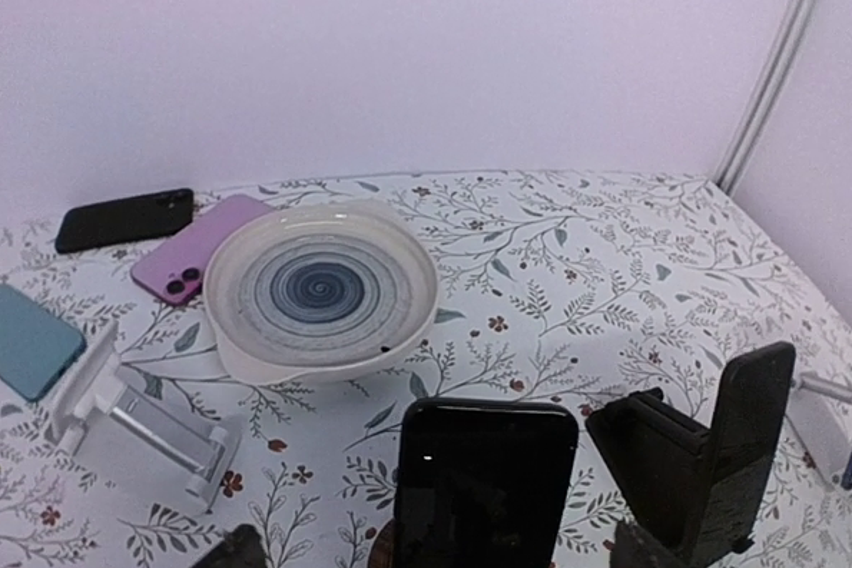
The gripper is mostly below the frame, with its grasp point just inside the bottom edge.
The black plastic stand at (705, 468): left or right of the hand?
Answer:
Right
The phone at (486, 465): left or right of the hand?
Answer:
Right
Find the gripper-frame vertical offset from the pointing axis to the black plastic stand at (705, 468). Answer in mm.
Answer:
Down by 88 mm
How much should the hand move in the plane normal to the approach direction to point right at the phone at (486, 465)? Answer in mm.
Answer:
Right by 18 mm, down by 48 mm
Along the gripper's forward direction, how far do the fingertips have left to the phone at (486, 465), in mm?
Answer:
Approximately 78 mm
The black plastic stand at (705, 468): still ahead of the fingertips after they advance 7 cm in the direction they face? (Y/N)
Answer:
Y
